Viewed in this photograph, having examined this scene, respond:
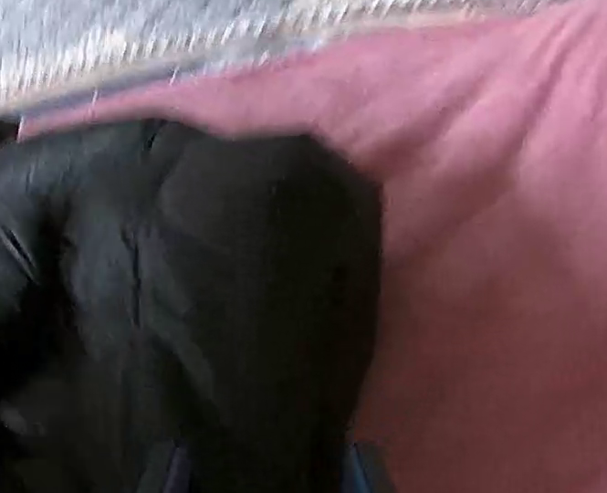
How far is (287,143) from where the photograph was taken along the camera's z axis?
25.1 cm

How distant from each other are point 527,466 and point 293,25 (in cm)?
38.2

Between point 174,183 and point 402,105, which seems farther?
point 402,105

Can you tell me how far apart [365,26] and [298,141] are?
0.24m

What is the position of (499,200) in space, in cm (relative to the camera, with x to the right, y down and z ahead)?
(10.2, -2.6, 28.1)

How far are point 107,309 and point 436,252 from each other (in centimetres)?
15.9

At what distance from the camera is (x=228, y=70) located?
0.45 metres

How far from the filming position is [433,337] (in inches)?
9.71

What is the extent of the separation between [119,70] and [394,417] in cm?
37.2

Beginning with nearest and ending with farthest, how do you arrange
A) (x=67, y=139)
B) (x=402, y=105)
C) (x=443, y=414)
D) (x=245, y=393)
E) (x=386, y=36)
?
(x=245, y=393) → (x=443, y=414) → (x=67, y=139) → (x=402, y=105) → (x=386, y=36)

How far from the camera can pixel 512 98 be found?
1.075 ft

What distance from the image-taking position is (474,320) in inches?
9.65

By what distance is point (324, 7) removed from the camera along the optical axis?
0.45 m

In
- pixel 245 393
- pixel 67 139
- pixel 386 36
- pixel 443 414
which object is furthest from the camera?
pixel 386 36

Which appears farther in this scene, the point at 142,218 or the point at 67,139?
the point at 67,139

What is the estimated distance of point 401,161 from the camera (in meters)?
0.33

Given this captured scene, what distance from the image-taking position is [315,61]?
1.412 ft

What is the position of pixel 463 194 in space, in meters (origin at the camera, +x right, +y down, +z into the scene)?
(0.085, -0.029, 0.293)

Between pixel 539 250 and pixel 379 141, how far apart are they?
0.13m

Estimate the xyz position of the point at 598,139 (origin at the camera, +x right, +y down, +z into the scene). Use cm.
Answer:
(16.2, -6.3, 27.6)

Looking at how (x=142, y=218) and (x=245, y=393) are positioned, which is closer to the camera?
(x=245, y=393)

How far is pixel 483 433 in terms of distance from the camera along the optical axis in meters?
0.21

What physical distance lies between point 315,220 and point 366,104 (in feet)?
0.55
